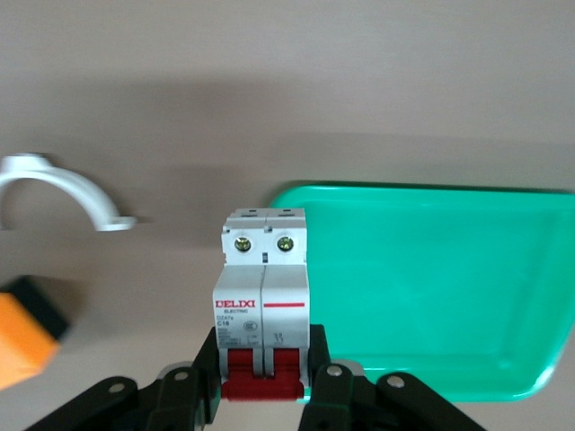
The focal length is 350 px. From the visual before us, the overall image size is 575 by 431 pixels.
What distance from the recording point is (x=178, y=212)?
336mm

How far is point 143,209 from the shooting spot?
1.093ft

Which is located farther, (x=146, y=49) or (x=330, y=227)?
(x=330, y=227)

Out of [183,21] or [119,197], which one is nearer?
[183,21]

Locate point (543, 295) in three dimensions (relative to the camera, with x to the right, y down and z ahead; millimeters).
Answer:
(285, 89, 388)

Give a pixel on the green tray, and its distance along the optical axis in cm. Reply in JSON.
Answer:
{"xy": [431, 269], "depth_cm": 37.3}

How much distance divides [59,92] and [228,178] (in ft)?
0.513

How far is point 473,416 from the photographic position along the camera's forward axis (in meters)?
0.468

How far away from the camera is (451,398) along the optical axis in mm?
410

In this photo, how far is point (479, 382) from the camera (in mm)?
418

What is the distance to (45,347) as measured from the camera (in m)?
0.338

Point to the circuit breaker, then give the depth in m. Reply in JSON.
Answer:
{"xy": [263, 287], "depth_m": 0.135}

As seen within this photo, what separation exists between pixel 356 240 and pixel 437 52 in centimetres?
18.4

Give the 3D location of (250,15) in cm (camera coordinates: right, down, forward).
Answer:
(-3.1, -16.0, 27.4)

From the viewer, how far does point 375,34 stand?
0.928 ft

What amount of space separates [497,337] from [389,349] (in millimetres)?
131

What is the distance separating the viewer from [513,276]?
381mm

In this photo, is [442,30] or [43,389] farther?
[43,389]

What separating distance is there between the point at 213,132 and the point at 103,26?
11.5 centimetres
